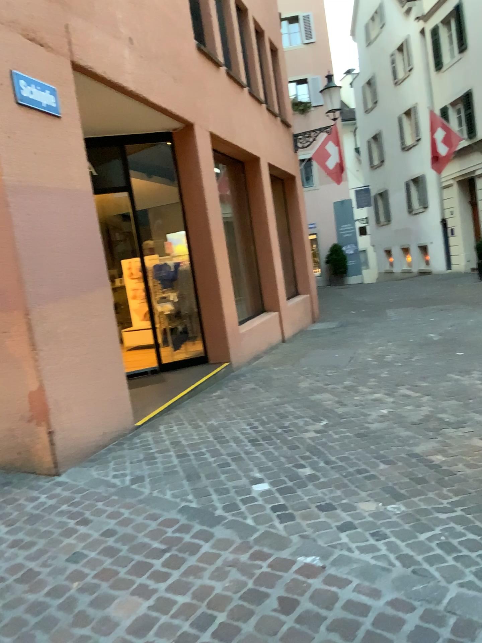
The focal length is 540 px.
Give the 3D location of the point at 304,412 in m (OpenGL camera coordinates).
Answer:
(0.53, -0.80, -4.42)

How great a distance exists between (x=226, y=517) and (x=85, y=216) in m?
2.51

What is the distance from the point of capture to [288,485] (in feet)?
9.56

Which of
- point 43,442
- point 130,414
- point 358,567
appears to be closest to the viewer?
point 358,567

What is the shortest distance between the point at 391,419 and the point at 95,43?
382 centimetres

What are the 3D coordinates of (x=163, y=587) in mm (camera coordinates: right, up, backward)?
(-300, -1069, -2098)

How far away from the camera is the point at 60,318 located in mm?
3635

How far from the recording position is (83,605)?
2.05 meters

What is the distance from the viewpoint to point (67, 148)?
153 inches

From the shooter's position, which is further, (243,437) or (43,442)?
(243,437)

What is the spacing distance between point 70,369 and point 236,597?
2169 mm

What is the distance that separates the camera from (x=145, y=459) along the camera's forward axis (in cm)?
350

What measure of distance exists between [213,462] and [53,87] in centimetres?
283

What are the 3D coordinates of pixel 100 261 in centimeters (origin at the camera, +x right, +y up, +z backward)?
(-109, 41, -417)

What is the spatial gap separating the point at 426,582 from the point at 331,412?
2424 millimetres

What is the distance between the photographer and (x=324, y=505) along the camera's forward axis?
8.65 ft

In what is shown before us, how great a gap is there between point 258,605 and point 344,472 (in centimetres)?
124

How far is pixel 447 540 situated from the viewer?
2232 mm

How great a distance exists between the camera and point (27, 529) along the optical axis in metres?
2.69

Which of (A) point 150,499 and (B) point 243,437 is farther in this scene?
(B) point 243,437

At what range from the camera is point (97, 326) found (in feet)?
13.2

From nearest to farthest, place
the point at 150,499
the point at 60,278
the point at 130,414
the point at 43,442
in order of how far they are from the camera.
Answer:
the point at 150,499 < the point at 43,442 < the point at 60,278 < the point at 130,414

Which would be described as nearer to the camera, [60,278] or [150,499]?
[150,499]
